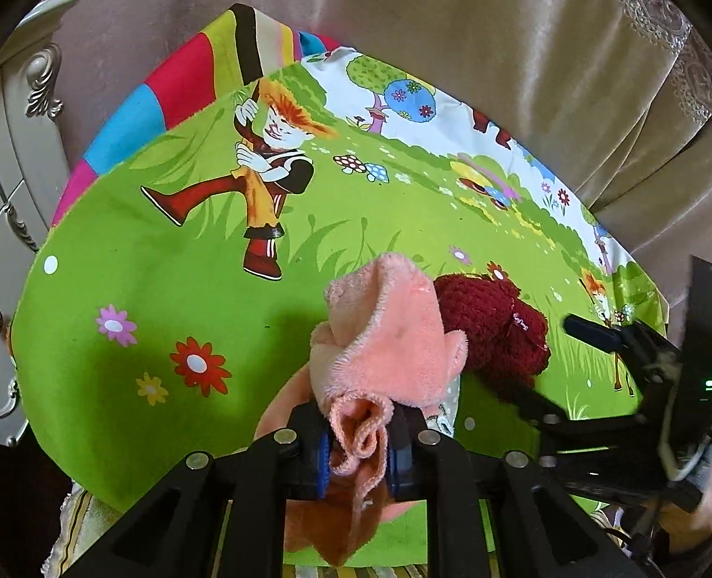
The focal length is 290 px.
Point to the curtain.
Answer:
(526,62)

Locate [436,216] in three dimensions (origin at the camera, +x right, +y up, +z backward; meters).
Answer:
(0.086, 0.078, -0.297)

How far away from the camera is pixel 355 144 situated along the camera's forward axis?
0.33 m

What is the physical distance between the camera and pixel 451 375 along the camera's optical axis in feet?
0.37

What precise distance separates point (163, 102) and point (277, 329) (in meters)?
0.18

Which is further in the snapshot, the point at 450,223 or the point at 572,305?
the point at 572,305

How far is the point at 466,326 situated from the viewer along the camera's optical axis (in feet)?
0.57

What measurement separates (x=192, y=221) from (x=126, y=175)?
0.06m

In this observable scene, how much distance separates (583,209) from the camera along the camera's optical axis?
0.53 m

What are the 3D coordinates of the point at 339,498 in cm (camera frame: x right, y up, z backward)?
(-0.5, -7.0, -8.0)

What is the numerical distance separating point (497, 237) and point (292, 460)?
346 mm

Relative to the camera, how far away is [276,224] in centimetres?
21.2

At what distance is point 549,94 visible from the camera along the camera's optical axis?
34.6 centimetres

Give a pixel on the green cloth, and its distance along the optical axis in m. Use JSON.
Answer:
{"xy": [121, 307], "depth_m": 0.114}

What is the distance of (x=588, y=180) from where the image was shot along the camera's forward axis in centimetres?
46.5

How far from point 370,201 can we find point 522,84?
39.9cm

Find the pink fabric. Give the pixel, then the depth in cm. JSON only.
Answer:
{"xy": [387, 342], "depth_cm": 9.6}

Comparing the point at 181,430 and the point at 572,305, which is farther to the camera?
the point at 572,305

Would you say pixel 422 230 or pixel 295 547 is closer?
pixel 295 547

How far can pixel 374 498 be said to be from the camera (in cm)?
7.9
